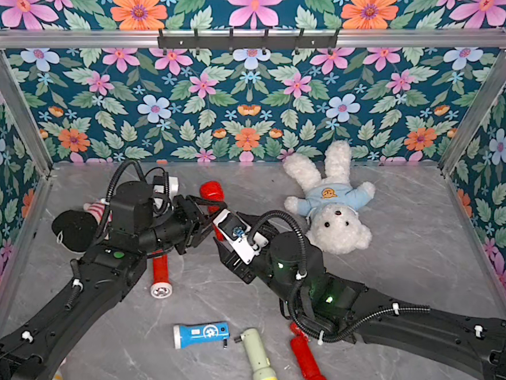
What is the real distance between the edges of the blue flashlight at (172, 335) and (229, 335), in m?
0.120
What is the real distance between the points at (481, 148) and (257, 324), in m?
0.761
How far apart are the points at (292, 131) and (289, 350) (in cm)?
59.5
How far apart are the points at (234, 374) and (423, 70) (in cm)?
83.5
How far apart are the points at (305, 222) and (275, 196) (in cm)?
12.3
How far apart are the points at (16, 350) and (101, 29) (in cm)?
73.6
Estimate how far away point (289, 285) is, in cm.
60.1
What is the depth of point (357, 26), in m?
0.944
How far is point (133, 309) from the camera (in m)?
0.947
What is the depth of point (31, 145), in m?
1.183
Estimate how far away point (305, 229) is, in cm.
104.3
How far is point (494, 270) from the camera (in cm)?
106.6
